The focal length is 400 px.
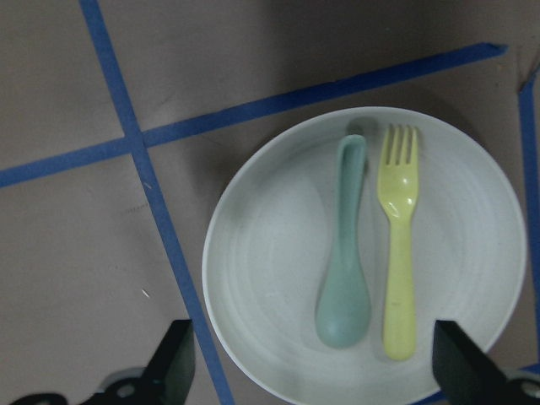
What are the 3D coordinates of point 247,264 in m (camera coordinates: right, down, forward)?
(-0.020, 0.041, 0.263)

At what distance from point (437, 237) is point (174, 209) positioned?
17.8 centimetres

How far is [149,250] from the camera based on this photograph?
263 millimetres

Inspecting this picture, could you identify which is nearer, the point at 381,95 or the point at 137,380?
the point at 137,380

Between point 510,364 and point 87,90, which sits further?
point 510,364

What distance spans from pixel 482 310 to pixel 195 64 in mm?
249

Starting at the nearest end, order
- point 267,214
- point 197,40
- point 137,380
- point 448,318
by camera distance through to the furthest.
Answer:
1. point 137,380
2. point 197,40
3. point 267,214
4. point 448,318

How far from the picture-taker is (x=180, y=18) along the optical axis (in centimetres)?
22.4

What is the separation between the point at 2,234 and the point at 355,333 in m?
0.241

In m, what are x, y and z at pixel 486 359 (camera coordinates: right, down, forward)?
(0.059, 0.044, 0.110)

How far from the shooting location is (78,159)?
0.244 m

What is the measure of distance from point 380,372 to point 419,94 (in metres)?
0.200

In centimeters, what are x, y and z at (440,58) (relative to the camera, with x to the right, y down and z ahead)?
(9.8, -8.6, 23.7)

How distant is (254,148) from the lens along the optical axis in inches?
9.72

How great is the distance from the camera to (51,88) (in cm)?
23.1

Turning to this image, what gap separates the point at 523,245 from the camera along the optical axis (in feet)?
0.820

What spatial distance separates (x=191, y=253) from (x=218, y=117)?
0.092m

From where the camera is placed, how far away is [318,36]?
0.230 m

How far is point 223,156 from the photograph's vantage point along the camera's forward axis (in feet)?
0.812

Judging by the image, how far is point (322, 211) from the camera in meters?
0.259

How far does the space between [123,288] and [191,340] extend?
158 mm

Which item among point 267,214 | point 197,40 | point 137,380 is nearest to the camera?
point 137,380

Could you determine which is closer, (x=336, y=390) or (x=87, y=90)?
(x=87, y=90)
